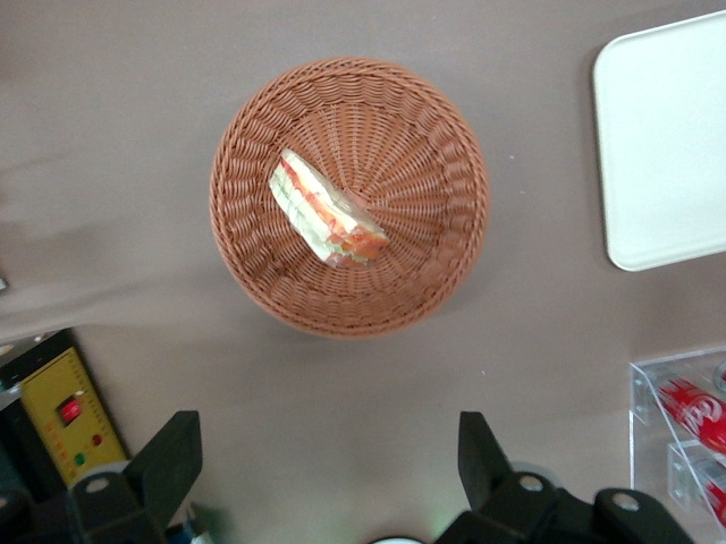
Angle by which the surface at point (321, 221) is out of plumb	45 deg
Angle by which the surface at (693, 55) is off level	0 deg
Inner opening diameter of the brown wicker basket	27.5 cm
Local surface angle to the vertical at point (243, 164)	37 deg
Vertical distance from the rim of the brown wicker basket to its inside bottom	4.1 cm
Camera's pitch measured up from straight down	15 deg
